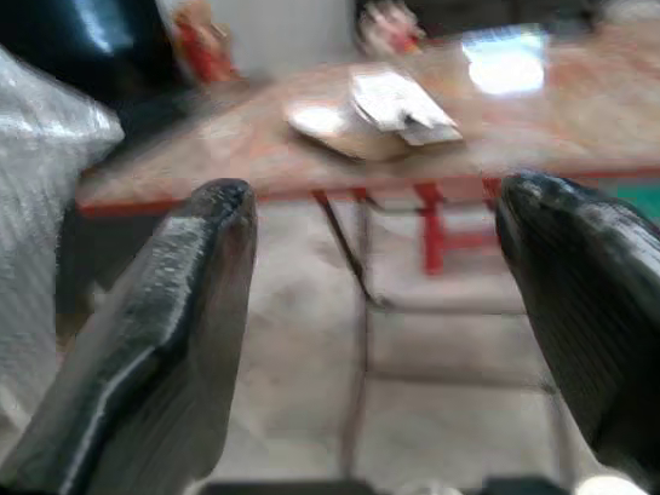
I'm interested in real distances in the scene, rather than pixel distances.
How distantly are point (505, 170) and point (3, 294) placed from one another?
0.40 metres

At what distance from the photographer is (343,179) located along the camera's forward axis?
0.50m

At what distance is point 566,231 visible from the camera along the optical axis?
0.07m

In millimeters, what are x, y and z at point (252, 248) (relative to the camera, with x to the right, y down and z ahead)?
(-15, 0, 94)

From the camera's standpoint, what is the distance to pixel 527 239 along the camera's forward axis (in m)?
0.09

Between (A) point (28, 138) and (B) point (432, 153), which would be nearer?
(A) point (28, 138)

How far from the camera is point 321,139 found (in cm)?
57.7

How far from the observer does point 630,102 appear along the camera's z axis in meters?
0.56

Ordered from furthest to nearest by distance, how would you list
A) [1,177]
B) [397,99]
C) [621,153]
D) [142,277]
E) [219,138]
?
[219,138]
[397,99]
[621,153]
[1,177]
[142,277]

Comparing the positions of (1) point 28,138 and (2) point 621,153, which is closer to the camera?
(1) point 28,138

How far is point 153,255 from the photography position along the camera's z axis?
64 mm

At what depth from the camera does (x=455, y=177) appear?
0.44 m

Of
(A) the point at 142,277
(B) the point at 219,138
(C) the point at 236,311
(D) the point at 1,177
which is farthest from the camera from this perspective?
(B) the point at 219,138

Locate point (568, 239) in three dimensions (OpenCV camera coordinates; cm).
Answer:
(3.5, -0.1, 7.2)

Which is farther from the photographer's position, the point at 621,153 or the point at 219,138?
the point at 219,138

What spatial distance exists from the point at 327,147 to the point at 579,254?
1.805 ft

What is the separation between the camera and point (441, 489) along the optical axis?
54 mm

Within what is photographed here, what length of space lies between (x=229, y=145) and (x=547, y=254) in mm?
706

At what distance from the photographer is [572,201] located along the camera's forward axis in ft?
0.24

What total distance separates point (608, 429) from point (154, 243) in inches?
2.66

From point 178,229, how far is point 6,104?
23.2 centimetres

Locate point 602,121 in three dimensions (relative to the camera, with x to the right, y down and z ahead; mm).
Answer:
(289, -134, 521)

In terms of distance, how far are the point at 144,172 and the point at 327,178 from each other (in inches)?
12.54
